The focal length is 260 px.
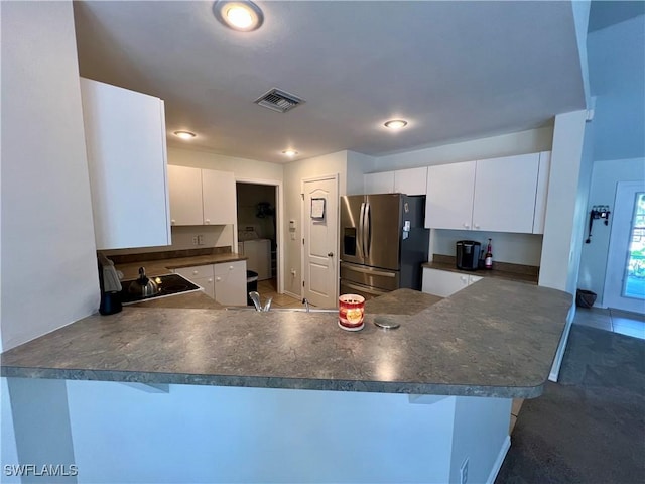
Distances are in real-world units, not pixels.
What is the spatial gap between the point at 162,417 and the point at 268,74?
72.9 inches

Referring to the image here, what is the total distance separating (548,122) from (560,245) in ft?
3.80

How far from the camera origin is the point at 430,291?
3.11 m

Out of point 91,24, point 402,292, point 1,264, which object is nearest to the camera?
point 1,264

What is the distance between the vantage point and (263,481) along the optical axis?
1008mm

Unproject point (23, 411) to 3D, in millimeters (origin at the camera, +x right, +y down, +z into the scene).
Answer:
(-989, 562, 855)

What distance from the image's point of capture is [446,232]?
134 inches

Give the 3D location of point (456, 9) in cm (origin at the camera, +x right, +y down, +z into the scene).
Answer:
(57, -99, 110)

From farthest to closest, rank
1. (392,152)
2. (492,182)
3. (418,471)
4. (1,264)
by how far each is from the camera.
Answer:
(392,152) > (492,182) > (418,471) > (1,264)

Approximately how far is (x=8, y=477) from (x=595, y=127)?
544cm

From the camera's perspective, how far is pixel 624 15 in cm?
182

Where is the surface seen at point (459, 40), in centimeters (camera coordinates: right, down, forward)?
(68, -101, 129)

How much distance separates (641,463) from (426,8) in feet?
9.37

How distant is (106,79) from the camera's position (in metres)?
1.69

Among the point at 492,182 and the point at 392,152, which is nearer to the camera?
the point at 492,182

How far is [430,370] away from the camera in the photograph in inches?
29.4

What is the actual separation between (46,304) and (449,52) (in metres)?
2.14

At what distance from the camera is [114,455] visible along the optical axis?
1028 millimetres

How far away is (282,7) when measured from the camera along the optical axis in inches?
42.9

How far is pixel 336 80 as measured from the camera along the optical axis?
5.51ft

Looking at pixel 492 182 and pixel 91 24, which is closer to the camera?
pixel 91 24

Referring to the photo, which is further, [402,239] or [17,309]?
[402,239]

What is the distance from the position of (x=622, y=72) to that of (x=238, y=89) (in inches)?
129
